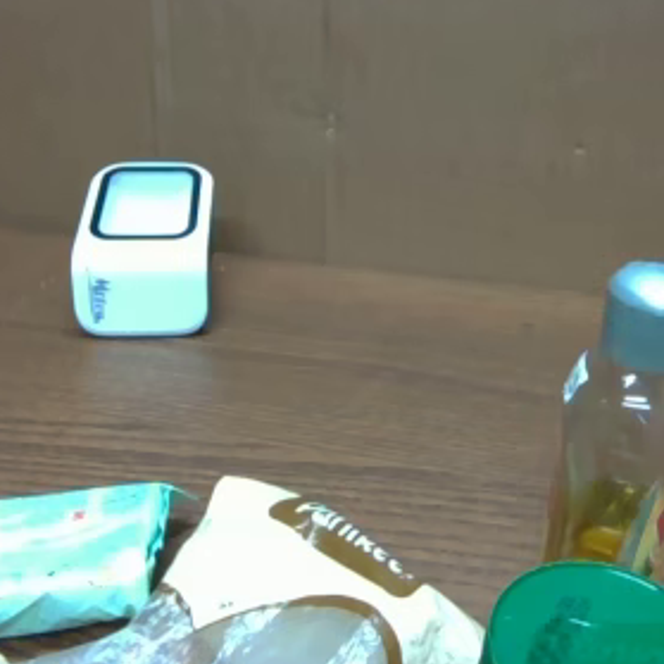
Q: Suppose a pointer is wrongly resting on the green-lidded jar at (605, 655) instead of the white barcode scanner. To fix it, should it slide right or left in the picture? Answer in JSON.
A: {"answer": "left"}
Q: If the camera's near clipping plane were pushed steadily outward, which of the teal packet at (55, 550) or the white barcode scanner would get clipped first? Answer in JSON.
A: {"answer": "the teal packet"}
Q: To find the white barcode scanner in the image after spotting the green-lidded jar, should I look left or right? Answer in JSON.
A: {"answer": "left"}
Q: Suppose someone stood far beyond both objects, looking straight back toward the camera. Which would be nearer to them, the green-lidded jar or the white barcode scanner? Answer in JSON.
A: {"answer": "the white barcode scanner"}
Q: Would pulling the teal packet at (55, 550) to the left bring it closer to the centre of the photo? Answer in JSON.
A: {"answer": "no"}
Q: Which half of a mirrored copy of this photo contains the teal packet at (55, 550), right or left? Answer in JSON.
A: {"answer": "right"}
